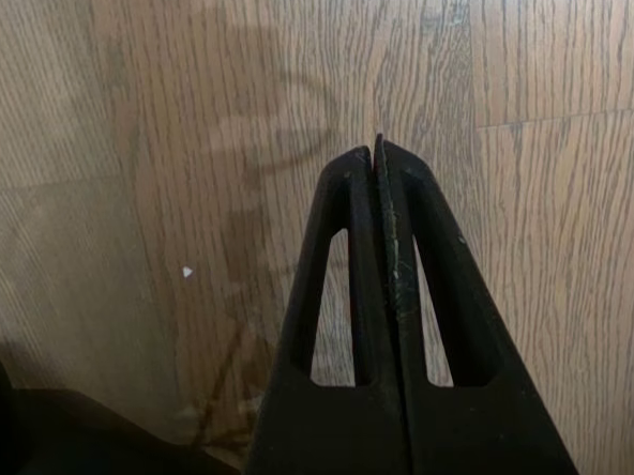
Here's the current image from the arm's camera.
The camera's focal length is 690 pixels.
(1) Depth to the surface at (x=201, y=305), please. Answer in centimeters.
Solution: It's about 53.8 cm away.
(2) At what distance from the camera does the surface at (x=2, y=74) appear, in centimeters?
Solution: I'd say 46.5 cm.
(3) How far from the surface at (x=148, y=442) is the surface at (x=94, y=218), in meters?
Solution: Around 0.207 m, point to point.
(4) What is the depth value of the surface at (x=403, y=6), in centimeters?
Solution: 44.1 cm or so.
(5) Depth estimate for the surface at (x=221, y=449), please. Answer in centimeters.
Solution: Looks like 59.8 cm.
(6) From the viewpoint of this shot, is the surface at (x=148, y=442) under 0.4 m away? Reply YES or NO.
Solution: NO
